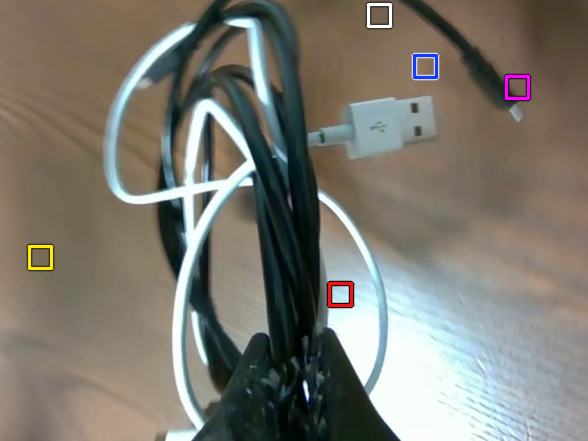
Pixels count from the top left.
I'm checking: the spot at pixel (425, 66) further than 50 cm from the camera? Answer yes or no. no
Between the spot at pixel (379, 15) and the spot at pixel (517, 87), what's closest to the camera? the spot at pixel (517, 87)
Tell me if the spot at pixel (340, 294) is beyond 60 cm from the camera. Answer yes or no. no
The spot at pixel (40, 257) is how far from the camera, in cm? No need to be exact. 40 cm
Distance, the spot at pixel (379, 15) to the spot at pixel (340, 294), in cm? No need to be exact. 16 cm
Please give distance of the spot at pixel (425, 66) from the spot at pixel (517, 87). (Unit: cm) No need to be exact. 4 cm
